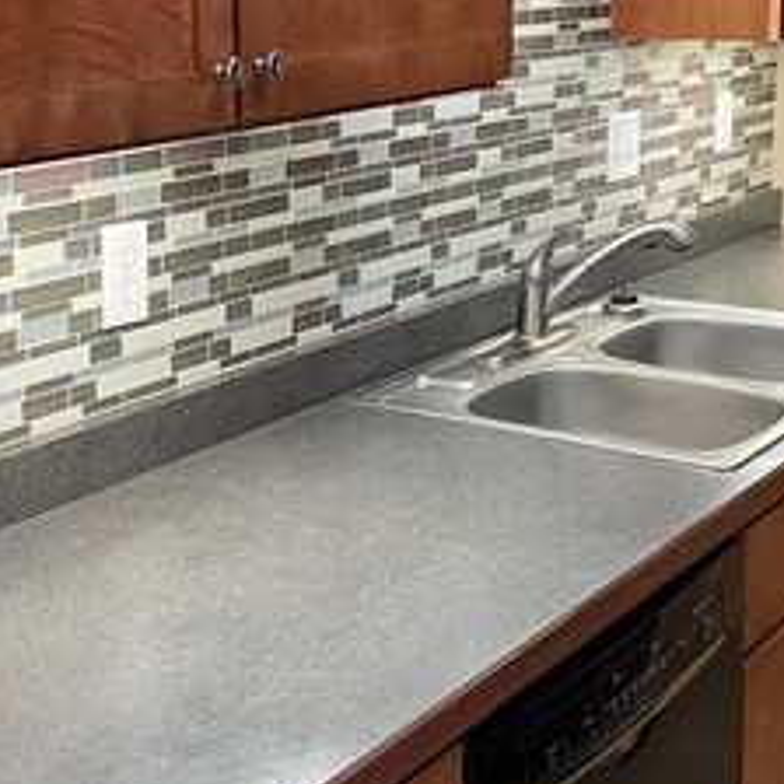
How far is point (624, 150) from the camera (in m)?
2.90
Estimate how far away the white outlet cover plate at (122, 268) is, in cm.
190.1
